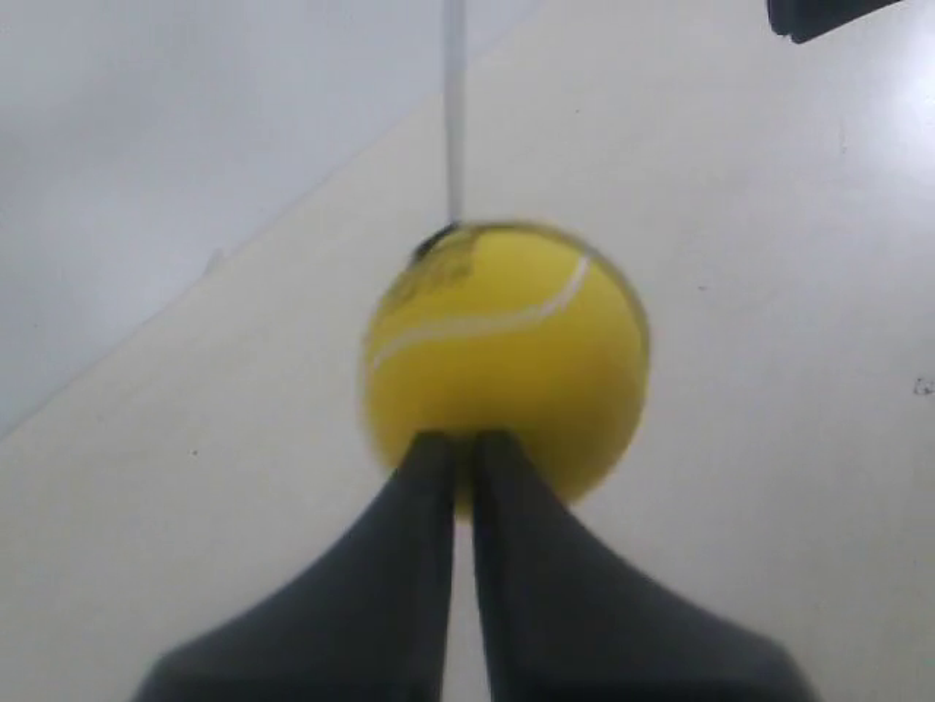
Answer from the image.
* **Hand cam up/down from the tool axis for the yellow tennis ball at column 504, row 357:** up
* **the yellow tennis ball at column 504, row 357 offset from gripper (L/R) (centimetres):** right by 0.6
* **viewer distance to the yellow tennis ball at column 504, row 357 (centimetres):** 13.7
